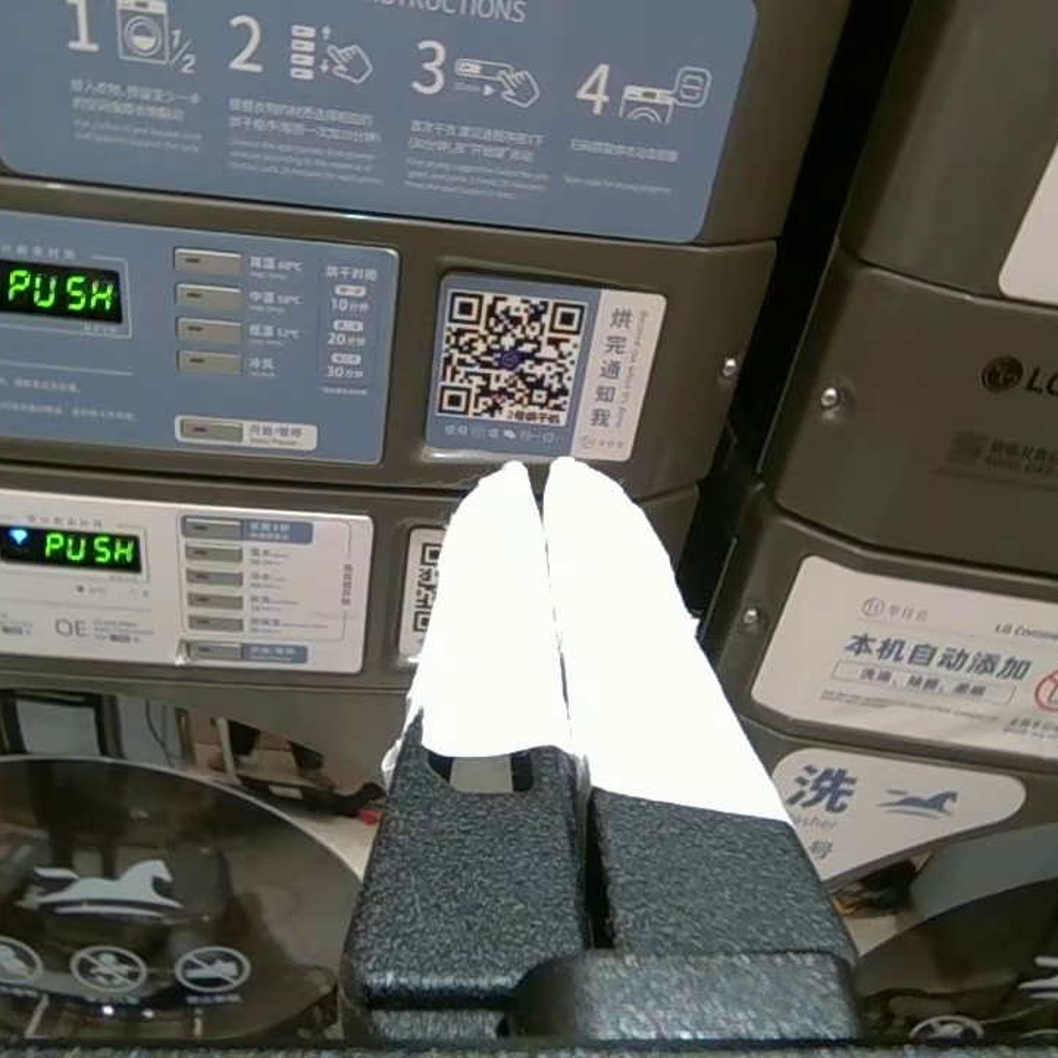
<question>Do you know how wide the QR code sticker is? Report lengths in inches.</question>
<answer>About 3.9 inches.</answer>
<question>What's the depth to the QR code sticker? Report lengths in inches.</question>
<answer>About 17.2 inches.</answer>
